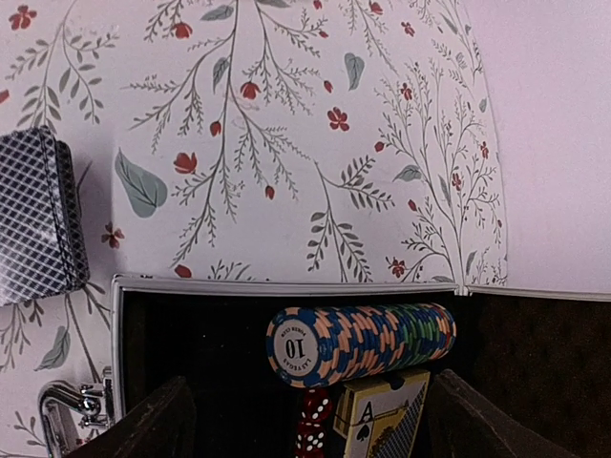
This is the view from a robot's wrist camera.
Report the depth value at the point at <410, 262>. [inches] Roughly 8.9 inches from the viewpoint.
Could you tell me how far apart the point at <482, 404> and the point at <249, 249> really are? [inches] About 5.0 inches.
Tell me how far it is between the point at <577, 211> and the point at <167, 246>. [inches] Straight line: 13.8 inches.
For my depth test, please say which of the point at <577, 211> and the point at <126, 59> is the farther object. That's the point at <577, 211>.
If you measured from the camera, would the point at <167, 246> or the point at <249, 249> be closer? The point at <167, 246> is closer to the camera.
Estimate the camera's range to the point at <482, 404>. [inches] Its depth is about 2.7 inches.
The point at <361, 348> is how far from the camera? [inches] Estimated at 5.7 inches.
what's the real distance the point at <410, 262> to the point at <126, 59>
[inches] Around 8.6 inches, point to point.
